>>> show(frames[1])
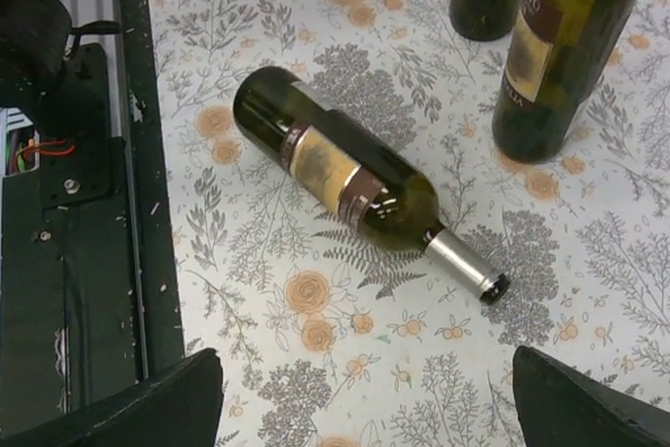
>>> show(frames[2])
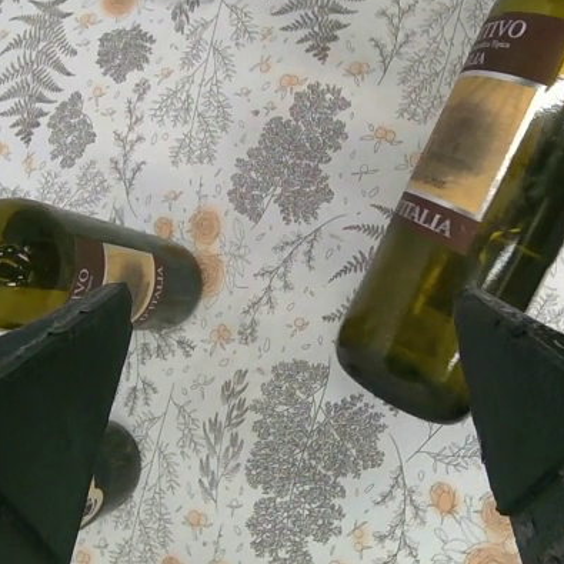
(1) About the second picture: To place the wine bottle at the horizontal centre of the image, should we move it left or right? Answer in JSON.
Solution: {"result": "right"}
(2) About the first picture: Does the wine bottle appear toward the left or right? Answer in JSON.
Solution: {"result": "right"}
